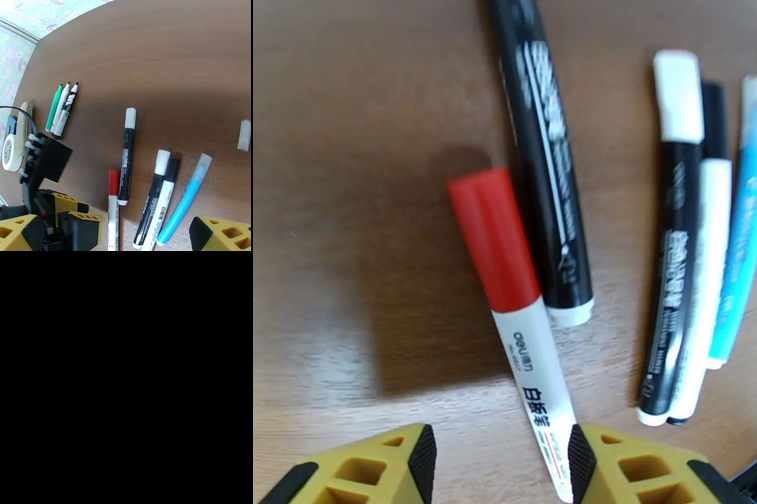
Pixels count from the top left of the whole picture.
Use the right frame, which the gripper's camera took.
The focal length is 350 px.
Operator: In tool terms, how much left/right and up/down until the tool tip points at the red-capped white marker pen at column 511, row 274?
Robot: left 0.0 inches; up 1.5 inches
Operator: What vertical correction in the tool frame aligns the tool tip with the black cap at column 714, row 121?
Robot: up 3.3 inches
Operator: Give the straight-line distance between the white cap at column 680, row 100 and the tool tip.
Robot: 4.6 inches
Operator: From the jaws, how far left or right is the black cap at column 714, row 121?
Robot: right 2.9 inches
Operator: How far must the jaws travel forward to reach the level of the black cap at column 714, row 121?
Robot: 2.2 inches
